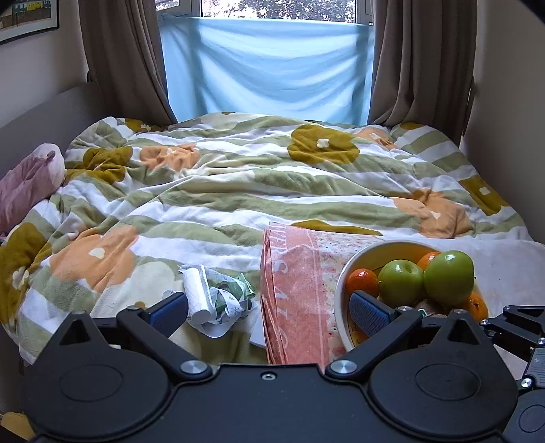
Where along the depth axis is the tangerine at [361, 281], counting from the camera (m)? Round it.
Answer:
0.24 metres.
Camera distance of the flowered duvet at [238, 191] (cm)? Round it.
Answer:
74 centimetres.
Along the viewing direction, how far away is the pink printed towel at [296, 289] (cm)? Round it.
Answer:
28 centimetres.
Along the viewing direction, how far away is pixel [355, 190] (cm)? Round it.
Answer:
74 centimetres.
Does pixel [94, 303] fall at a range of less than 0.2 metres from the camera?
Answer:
No.
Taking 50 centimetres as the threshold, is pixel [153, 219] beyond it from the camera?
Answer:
Yes.
